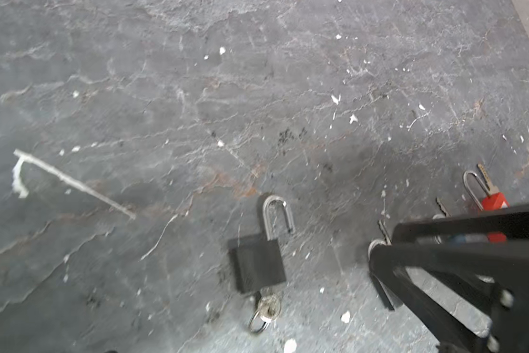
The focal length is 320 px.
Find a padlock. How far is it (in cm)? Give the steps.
Pixel: (257, 256)
Edge pixels: (255, 292), (271, 195)
Span in pixels = √((271 − 255)² + (292 − 195)²) = 98 px
True span ≈ 6.8 cm
Depth = focal length × true span ÷ span in pixels = 320 × 6.8 ÷ 98 = 22.2 cm
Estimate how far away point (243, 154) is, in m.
0.242
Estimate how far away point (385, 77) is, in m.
0.352
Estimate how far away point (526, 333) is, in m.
0.124
